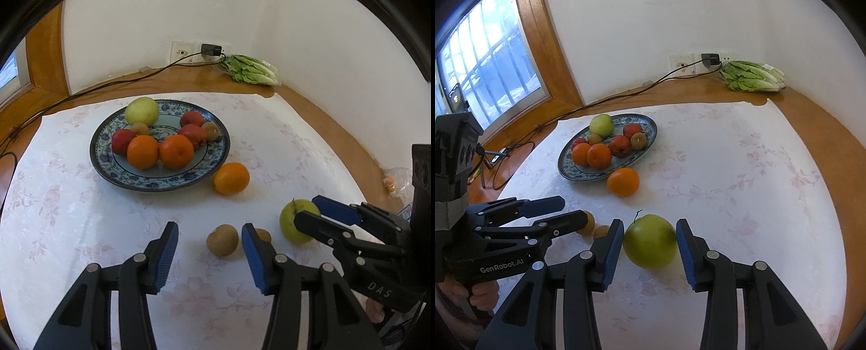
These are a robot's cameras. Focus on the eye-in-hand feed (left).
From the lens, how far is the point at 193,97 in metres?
0.30

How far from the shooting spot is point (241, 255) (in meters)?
0.14

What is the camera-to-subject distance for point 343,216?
0.12 metres

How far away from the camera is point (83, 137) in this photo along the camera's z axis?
18.3 centimetres

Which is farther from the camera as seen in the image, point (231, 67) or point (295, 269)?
point (231, 67)

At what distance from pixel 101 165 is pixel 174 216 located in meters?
0.10

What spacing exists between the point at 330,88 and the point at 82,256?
0.79 meters

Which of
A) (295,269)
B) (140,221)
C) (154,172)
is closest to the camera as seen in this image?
(295,269)

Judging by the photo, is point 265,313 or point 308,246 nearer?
point 265,313

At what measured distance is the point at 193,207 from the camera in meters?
0.16

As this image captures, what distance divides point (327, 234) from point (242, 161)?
5.48 inches

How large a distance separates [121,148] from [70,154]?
98 millimetres

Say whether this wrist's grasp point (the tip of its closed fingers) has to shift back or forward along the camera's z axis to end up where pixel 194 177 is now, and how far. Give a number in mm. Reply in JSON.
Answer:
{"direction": "forward", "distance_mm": 34}

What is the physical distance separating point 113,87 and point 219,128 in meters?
0.32

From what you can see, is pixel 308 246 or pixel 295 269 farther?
pixel 308 246

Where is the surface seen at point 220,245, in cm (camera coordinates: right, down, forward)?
(0.8, 4.6, 12.0)

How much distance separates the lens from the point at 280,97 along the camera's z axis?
36.9 centimetres

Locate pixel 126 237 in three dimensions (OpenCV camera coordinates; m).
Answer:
(-0.074, 0.046, 0.127)

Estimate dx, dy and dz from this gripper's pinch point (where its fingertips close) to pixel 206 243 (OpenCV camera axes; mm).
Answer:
(-2, 13, -1)

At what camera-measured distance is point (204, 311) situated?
0.10 meters

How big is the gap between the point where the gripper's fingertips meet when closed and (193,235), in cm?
2.1

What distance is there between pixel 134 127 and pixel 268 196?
6.99 inches

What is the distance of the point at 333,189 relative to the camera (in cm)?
21.6

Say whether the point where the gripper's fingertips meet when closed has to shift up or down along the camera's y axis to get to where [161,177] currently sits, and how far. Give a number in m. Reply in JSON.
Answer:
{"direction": "up", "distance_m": 0.043}

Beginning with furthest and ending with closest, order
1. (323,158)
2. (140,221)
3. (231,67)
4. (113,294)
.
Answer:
1. (231,67)
2. (323,158)
3. (140,221)
4. (113,294)

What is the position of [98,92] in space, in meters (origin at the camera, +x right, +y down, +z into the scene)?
(-0.273, -0.229, 0.287)

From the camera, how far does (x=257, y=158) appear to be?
218 millimetres
